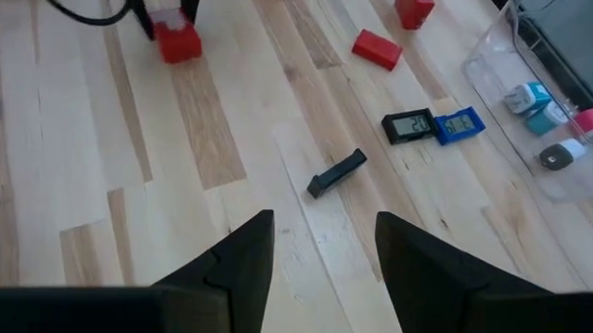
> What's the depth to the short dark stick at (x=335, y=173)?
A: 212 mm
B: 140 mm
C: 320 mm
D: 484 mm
C: 320 mm
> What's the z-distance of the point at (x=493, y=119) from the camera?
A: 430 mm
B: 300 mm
A: 430 mm
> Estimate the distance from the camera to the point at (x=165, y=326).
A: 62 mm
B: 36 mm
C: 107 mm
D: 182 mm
B: 36 mm
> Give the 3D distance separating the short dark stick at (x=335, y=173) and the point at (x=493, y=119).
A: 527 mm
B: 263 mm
B: 263 mm
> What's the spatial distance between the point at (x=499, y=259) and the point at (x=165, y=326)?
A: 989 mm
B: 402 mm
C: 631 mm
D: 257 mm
B: 402 mm
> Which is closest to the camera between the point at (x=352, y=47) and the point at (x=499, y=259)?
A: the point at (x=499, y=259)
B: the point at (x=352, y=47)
A: the point at (x=499, y=259)
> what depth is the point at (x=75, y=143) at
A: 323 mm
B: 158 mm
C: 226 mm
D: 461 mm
A: 323 mm
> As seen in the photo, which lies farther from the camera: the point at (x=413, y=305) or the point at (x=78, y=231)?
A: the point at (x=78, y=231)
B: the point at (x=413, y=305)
A: the point at (x=78, y=231)
